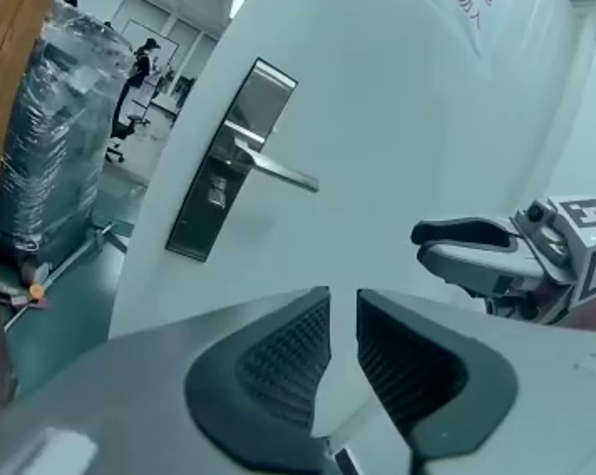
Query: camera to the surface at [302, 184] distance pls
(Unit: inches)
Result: around 13.5in
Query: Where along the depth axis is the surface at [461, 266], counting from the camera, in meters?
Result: around 0.170m
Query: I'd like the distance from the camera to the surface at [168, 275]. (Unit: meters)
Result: around 0.430m
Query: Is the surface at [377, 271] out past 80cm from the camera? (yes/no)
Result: no
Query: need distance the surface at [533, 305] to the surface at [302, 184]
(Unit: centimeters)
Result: around 29.7cm
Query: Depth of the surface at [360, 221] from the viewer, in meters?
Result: around 0.462m
